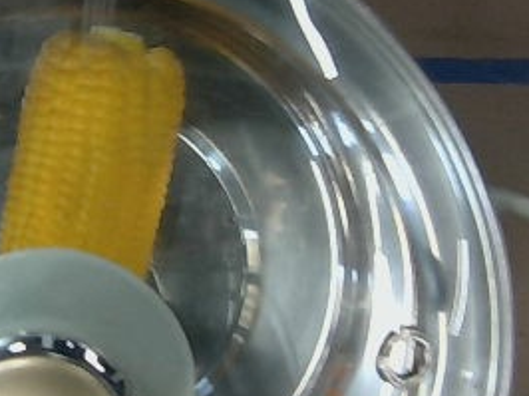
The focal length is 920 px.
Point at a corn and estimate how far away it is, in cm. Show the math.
Pixel: (102, 114)
Edges: (19, 133), (172, 161)
Span in pixels = √((172 - 19)² + (161 - 133)²) = 156 px
True span ≈ 4.8 cm
Depth = focal length × true span / span in pixels = 920 × 4.8 / 156 = 28.3 cm
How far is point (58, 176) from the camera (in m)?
0.28
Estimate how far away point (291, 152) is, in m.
0.32
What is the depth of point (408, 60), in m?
0.24
